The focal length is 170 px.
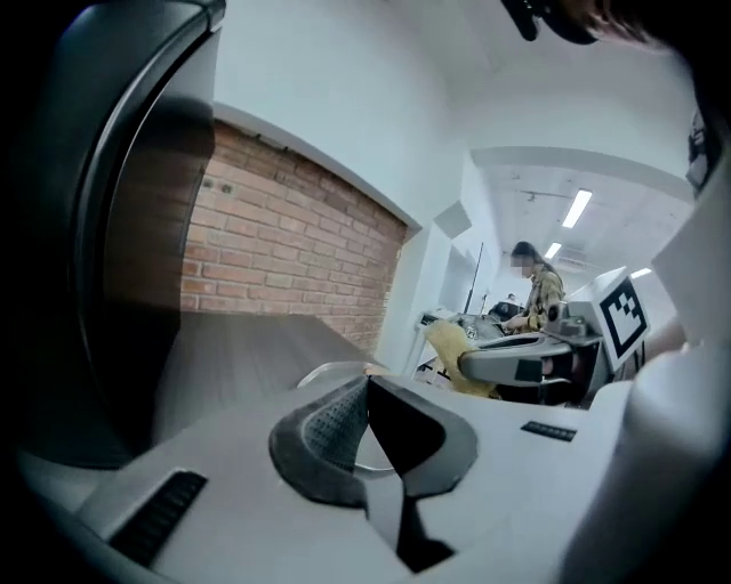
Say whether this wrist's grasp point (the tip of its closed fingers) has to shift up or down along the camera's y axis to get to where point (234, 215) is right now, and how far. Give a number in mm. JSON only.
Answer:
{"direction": "up", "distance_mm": 328}

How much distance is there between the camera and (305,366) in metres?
0.409

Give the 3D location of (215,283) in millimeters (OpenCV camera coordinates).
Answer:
(-552, -27, 508)

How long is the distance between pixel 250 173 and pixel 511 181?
345.5 cm

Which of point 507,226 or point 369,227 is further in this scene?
point 507,226

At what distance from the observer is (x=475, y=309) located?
7.183ft

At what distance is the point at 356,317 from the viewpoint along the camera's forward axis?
1.067 m

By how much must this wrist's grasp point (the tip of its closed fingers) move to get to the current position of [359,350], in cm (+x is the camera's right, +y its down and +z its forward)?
(-3.5, 15.8, 47.6)

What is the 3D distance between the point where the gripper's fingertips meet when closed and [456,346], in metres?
0.095

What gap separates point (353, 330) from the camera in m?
1.070

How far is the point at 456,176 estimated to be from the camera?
3.137ft

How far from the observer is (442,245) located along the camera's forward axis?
1.249m

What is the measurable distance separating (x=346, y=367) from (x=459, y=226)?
1.306 m

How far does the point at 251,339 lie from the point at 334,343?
0.884 feet

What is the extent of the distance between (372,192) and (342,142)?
28.4cm

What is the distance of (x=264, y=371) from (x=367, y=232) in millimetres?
846

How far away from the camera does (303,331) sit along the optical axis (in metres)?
0.616

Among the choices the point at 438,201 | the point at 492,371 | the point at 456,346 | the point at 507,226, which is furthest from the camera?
the point at 507,226

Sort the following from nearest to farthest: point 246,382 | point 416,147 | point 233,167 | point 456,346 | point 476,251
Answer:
point 456,346, point 246,382, point 233,167, point 416,147, point 476,251

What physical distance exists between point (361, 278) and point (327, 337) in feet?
1.558

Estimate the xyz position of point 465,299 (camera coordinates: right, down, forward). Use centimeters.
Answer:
(140.0, 12.1, 225.1)

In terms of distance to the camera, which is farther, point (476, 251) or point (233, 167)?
point (476, 251)

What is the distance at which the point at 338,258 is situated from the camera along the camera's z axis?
0.869 m

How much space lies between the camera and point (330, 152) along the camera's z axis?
0.546 m

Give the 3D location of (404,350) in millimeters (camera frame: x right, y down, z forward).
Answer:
(276, 437, 1197)

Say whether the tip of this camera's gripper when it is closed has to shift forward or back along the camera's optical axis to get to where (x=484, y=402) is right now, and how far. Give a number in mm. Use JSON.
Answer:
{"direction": "back", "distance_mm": 52}
